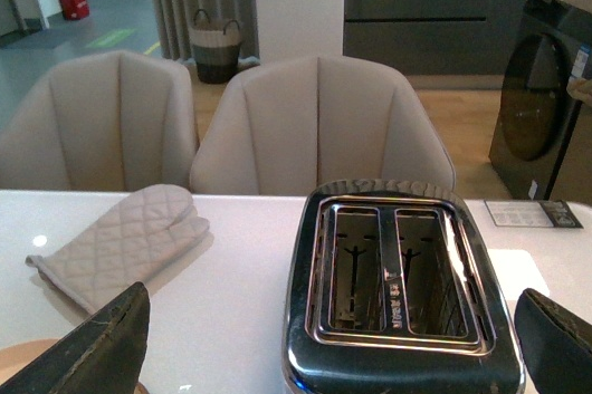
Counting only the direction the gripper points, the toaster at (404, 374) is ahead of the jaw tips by 9.7 centimetres.
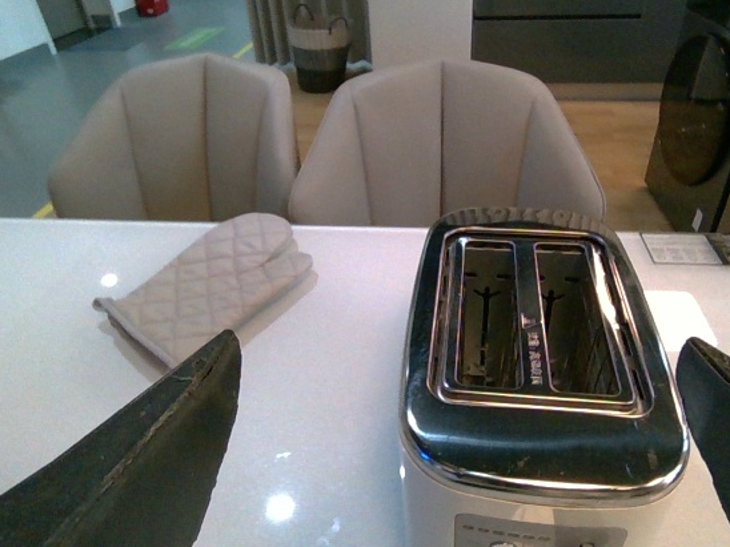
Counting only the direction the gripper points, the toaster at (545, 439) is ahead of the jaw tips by 9.8 centimetres.
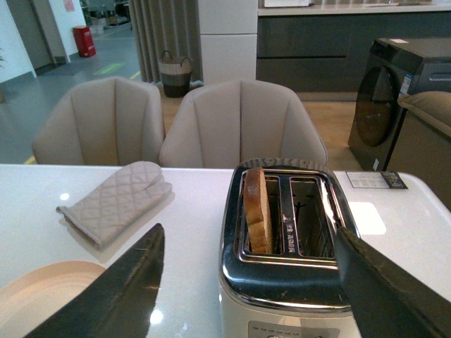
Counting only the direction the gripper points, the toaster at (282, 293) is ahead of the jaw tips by 8.6 centimetres.
